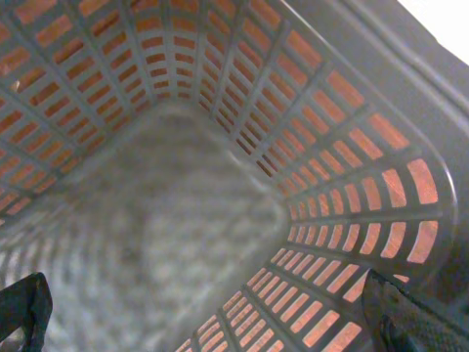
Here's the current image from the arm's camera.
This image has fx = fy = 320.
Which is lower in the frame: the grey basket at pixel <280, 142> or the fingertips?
the fingertips
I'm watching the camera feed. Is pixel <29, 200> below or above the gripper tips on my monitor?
above
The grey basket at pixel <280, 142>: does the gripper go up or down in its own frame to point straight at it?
down
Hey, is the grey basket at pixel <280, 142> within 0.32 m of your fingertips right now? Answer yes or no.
yes
